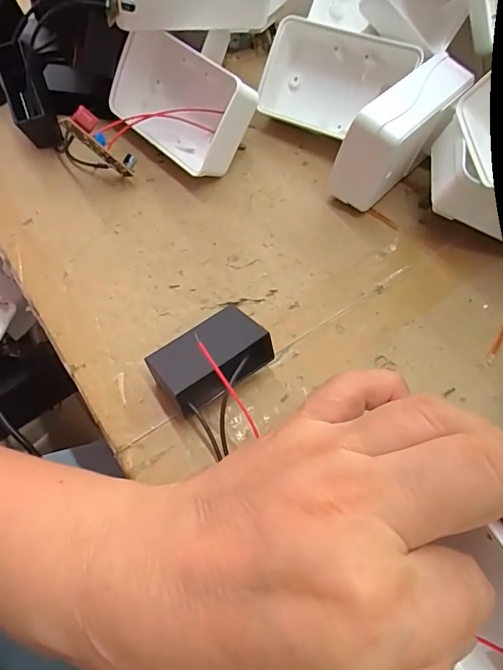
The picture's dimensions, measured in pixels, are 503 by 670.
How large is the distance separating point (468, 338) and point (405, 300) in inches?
1.41

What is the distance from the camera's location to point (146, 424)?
198mm

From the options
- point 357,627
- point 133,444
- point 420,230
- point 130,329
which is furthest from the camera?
point 420,230

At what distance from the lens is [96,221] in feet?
0.84

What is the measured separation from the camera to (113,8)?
22.2 cm

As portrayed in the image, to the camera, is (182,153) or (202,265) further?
(182,153)

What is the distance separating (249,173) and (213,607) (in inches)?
9.35

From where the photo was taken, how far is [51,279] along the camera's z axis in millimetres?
236

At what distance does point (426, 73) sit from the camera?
0.786 feet

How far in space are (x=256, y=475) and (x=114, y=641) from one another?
0.06 metres

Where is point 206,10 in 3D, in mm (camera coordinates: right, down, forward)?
(-25, -177, 246)

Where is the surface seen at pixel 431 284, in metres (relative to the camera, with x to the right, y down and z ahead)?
(0.096, -0.027, 0.240)

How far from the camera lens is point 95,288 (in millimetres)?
233

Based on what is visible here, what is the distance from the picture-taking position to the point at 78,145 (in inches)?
10.43

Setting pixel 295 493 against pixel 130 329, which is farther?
pixel 130 329

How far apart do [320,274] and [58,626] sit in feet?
0.61

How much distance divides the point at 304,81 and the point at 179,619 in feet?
0.99

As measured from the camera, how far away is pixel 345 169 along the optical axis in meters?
0.25

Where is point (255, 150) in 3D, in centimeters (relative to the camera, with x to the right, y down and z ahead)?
(0.3, -11.9, 29.2)

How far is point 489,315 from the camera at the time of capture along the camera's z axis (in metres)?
0.23

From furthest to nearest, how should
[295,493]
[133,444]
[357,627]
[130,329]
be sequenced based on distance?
[130,329], [133,444], [295,493], [357,627]

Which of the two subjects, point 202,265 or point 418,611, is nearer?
point 418,611

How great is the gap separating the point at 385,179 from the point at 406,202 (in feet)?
0.11
